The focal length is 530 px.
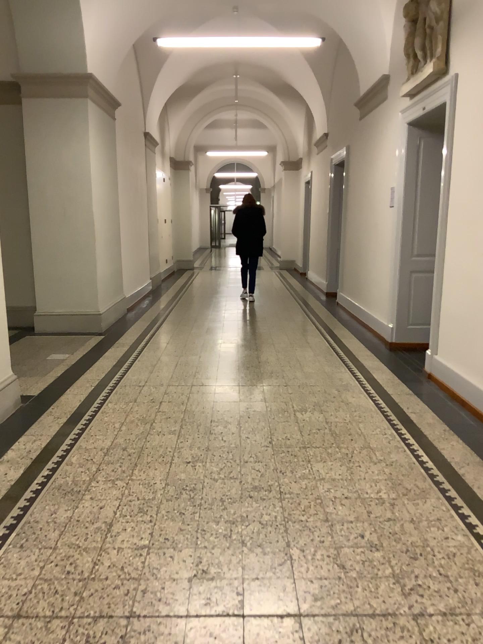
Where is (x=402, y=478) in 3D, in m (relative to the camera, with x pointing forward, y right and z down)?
(2.86, 0.87, 0.88)

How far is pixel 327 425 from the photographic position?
3.59 m

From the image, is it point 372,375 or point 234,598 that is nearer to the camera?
point 234,598

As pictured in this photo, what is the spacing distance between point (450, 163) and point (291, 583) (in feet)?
11.6

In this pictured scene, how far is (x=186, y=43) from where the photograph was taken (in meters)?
4.83

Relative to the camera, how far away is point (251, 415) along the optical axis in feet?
12.3

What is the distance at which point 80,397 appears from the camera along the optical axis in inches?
161

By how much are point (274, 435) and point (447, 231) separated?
91.6 inches

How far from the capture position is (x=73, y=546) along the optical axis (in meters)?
2.27

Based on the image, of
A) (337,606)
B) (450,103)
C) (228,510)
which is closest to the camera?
(337,606)

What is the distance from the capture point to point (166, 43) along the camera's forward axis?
4.88 meters

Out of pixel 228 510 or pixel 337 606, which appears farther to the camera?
pixel 228 510

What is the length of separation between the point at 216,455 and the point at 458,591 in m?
1.50

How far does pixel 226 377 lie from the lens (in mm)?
4594

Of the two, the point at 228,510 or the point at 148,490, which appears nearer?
the point at 228,510

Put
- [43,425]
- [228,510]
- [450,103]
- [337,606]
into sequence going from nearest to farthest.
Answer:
[337,606], [228,510], [43,425], [450,103]

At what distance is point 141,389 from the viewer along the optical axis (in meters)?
4.26

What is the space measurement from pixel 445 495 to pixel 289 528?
862 millimetres

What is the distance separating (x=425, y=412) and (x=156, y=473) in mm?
2006

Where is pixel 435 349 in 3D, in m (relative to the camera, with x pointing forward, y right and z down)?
(4.70, 1.72, 0.31)

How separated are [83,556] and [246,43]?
4.35m

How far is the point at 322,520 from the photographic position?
2.45 m

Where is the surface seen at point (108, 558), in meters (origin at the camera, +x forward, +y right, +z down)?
(2.18, -0.54, 1.00)
